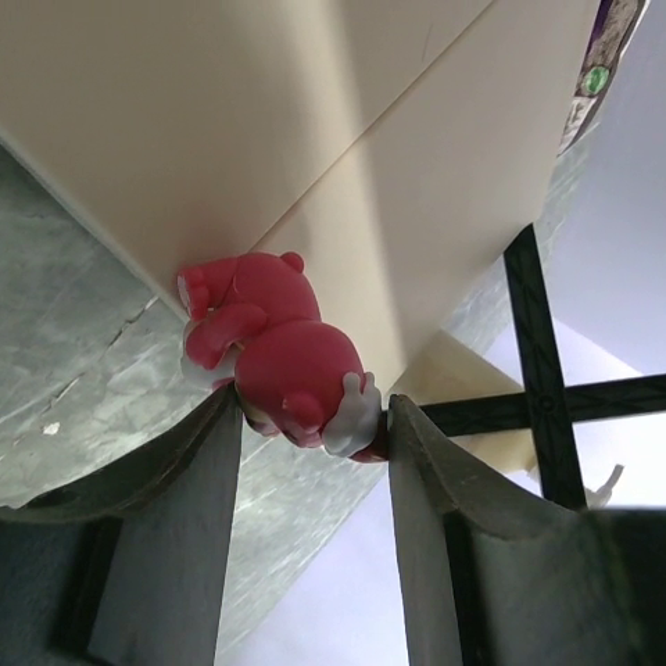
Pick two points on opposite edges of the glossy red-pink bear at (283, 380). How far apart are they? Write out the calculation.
Actual span: about 5.8 cm
Endpoints: (212, 261), (323, 445)
Span in pixels = sqrt((323 - 212)^2 + (445 - 261)^2) = 215 px
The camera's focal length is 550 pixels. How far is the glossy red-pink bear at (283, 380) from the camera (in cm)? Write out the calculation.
Depth = focal length * actual span / span in pixels = 550 * 5.8 / 215 = 14.8 cm
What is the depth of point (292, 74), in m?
0.137
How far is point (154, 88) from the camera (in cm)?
11.0
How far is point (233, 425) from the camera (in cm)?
13.1
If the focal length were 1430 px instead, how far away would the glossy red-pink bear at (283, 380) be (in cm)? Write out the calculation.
Depth = focal length * actual span / span in pixels = 1430 * 5.8 / 215 = 38.6 cm
